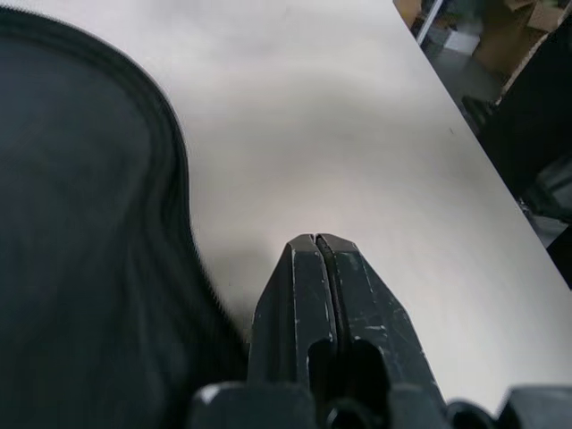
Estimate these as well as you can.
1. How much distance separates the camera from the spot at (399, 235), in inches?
I'd say 6.7 inches.
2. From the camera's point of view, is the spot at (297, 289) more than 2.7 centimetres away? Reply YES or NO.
YES.
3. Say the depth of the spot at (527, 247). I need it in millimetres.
189 millimetres, roughly.
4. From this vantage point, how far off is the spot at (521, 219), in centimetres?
It's 20.4 centimetres away.
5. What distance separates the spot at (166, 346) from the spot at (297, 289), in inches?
I get 1.7 inches.
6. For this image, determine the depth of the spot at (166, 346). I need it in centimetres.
It's about 8.6 centimetres away.
